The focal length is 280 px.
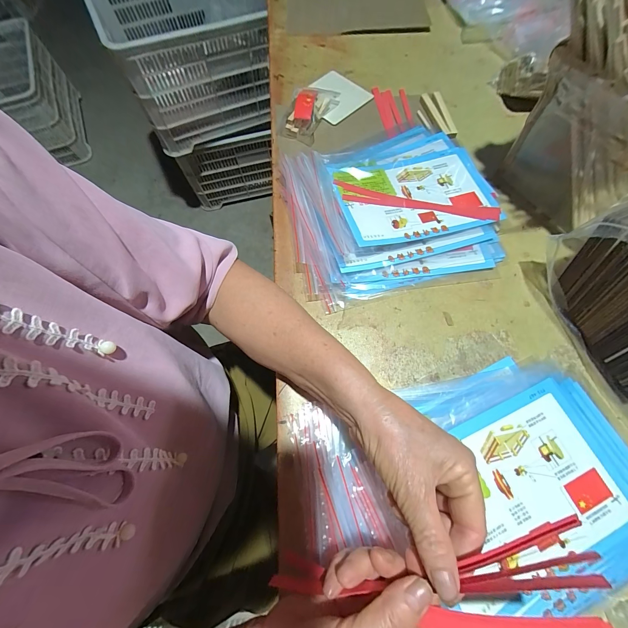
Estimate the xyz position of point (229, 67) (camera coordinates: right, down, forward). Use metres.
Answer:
(-0.281, -0.817, 0.915)

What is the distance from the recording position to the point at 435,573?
16.7 cm

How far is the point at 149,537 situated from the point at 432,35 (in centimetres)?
96.9

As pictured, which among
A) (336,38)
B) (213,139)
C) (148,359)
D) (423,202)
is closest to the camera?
(148,359)

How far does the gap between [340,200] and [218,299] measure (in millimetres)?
206

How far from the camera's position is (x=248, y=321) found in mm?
278

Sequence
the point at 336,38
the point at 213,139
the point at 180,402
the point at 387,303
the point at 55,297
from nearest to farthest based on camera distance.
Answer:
1. the point at 55,297
2. the point at 180,402
3. the point at 387,303
4. the point at 336,38
5. the point at 213,139

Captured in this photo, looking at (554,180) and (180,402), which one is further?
(554,180)

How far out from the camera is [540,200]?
1.302ft

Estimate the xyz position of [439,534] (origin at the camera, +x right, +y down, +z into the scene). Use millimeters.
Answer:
(78, 137, 172)

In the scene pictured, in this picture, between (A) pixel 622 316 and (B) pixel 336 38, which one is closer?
(A) pixel 622 316

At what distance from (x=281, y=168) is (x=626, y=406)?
0.51 meters

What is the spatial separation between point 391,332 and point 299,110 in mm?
382

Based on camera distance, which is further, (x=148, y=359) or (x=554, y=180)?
(x=554, y=180)

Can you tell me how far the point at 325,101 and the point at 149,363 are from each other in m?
0.49

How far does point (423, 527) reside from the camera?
0.17 metres

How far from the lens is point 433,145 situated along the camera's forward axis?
437 mm

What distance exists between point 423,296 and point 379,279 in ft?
0.19

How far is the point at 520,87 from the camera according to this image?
1.492ft

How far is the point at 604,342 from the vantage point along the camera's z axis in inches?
11.65

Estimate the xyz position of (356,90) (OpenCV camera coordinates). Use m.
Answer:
(0.077, -0.400, 0.493)

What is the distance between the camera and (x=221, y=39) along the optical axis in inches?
32.62

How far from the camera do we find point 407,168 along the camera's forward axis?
0.42 meters
